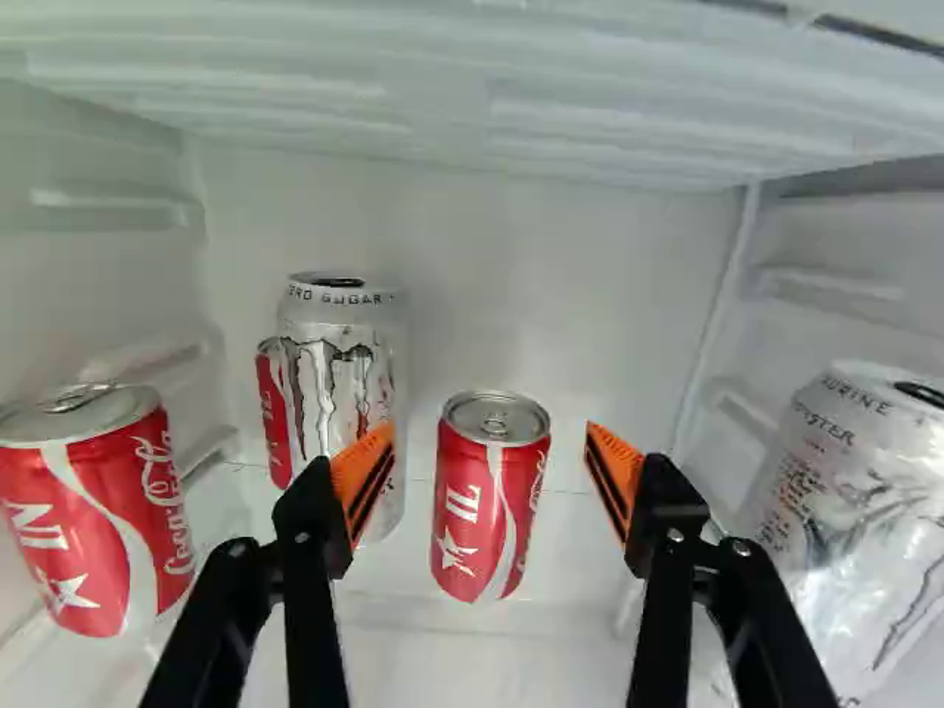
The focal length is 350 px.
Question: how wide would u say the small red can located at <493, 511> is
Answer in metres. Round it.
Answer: 0.05 m.

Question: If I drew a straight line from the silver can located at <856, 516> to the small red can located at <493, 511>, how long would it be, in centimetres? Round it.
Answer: 13 cm.

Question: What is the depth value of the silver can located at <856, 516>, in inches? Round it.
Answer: 4 in.

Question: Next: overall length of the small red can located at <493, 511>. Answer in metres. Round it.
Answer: 0.10 m.

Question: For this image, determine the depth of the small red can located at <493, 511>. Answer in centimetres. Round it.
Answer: 16 cm.

